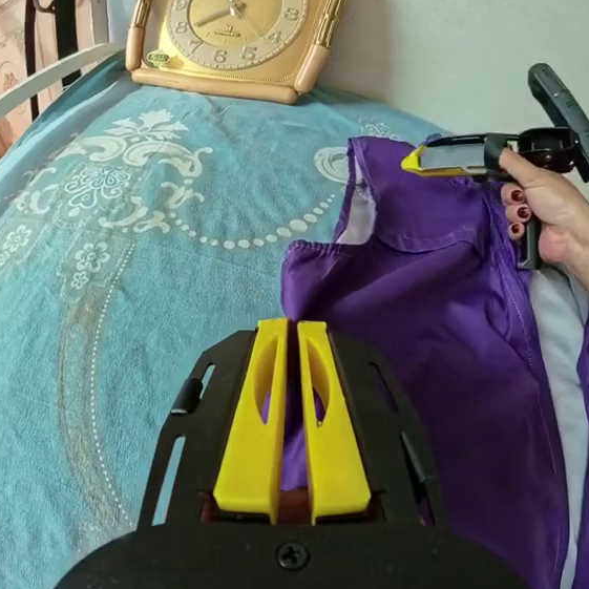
[request] Could you estimate how far the spot at pixel (x=224, y=516) is from the camera?
[reply] Approx. 5.5cm
[request] The spot at pixel (x=205, y=479) and the spot at pixel (x=384, y=569): which of them is farther from the lens?
[reply] The spot at pixel (x=205, y=479)
[request] Distance from the spot at pixel (x=327, y=506) to the spot at pixel (x=205, y=479)?
[reply] Approx. 3.0cm
